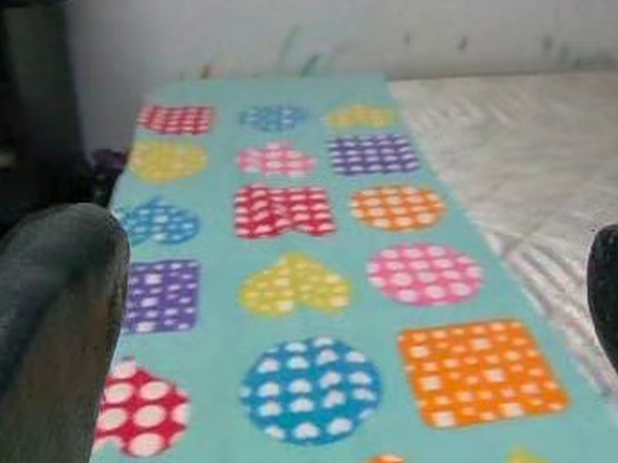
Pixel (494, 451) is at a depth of 60.1 centimeters.
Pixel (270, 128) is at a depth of 121.7 centimeters.
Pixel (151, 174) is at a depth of 105.1 centimeters.
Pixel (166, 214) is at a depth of 95.5 centimeters.
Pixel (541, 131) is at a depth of 122.0 centimeters.
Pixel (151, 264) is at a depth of 85.6 centimeters.
